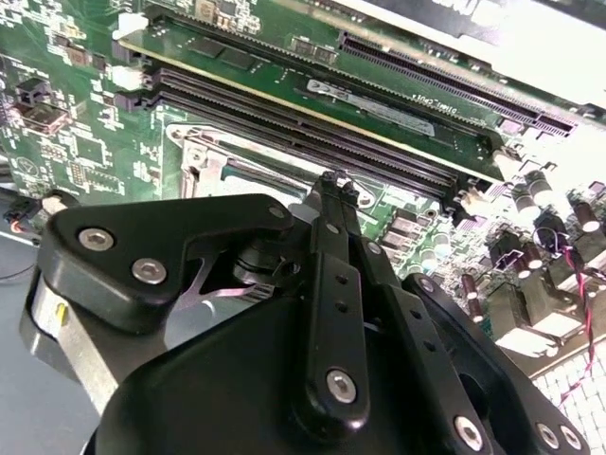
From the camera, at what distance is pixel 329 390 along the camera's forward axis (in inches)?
2.36

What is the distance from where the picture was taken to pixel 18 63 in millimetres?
165

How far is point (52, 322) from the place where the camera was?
75 mm

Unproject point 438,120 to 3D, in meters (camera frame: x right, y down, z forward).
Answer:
(0.052, -0.039, 0.141)

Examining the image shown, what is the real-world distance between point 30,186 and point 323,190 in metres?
0.18

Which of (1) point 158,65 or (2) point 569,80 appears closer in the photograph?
(2) point 569,80

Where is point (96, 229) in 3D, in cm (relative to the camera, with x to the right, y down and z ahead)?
(-4.1, 0.1, 7.4)

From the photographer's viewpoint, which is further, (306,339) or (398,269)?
(398,269)

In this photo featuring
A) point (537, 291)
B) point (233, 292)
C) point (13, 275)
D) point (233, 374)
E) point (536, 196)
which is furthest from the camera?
point (13, 275)

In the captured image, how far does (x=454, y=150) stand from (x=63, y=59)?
164 mm

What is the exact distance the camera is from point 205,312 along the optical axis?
250 millimetres

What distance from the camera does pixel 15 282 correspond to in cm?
22.7

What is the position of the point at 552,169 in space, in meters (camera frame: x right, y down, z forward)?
(0.103, -0.023, 0.153)

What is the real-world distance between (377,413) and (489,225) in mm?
138

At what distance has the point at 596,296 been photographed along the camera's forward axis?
0.570 ft

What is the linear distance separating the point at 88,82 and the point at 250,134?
76mm

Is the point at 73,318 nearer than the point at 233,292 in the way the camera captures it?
Yes

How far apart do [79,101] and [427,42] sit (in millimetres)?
166

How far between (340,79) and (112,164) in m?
0.13

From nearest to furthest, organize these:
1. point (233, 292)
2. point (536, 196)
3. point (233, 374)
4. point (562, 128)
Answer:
point (233, 374) → point (233, 292) → point (562, 128) → point (536, 196)

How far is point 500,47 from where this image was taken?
0.07 m

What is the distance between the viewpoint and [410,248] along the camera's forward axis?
0.20m

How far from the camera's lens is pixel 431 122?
0.455ft
